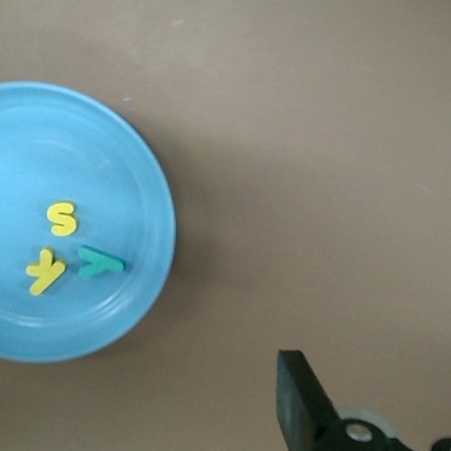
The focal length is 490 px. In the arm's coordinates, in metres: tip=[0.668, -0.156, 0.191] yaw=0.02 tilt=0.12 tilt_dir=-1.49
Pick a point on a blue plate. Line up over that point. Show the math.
Blue plate: pixel (10, 150)
Spot straight below the gripper: (148, 209)
Offset right in the image ≈ -0.095 m
Offset up in the image ≈ 0.043 m
Image right, in the arm's axes = (cos(yaw), sin(yaw)) = (cos(0.02), sin(0.02)) = (1.000, 0.020)
Image up, in the arm's axes = (-sin(yaw), cos(yaw)) = (-0.020, 1.000)
Move = offset right × image right + offset up × image up = -0.095 × (1.000, 0.020) + 0.043 × (-0.020, 1.000) = (-0.096, 0.041) m
Target = tip + move = (0.668, -0.156) + (-0.096, 0.041) = (0.572, -0.115) m
Length of the move = √((-0.096)² + 0.041²) = 0.104 m
Lined up already (within 0.02 m)? 0.104 ≥ 0.02, so no
